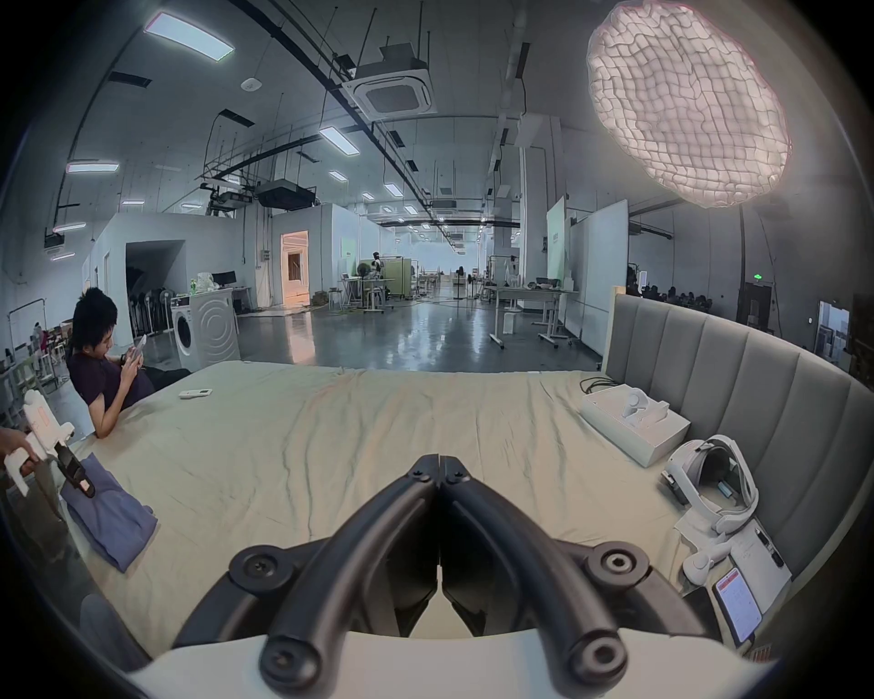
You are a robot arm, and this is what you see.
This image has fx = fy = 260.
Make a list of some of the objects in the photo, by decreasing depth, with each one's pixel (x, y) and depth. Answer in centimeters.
- gray desk: [552, 297], 320.0 cm
- white ceiling lamp: [331, 134], 317.0 cm
- white box: [602, 409], 60.2 cm

